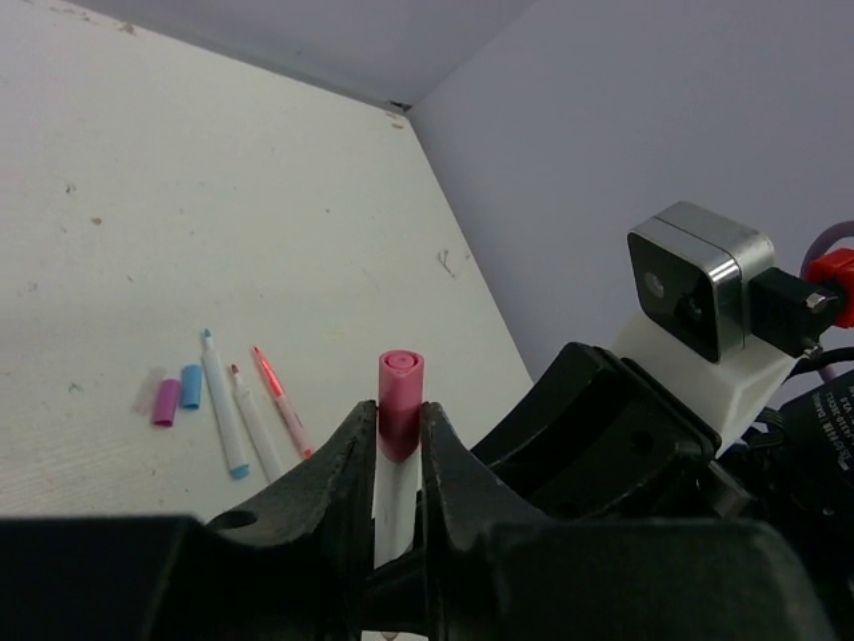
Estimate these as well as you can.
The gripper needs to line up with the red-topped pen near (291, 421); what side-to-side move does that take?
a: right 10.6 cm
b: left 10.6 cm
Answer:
b: left 10.6 cm
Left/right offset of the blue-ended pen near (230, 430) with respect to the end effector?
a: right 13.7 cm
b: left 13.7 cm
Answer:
b: left 13.7 cm
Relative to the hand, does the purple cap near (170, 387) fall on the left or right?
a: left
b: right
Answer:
a: left
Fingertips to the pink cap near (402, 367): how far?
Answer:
1.7 cm
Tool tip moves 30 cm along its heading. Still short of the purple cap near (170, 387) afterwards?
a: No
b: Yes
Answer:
a: No
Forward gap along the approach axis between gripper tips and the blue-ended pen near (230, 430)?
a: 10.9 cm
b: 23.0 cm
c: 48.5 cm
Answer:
a: 10.9 cm
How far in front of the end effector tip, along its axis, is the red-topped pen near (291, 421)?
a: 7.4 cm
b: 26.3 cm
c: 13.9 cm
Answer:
c: 13.9 cm
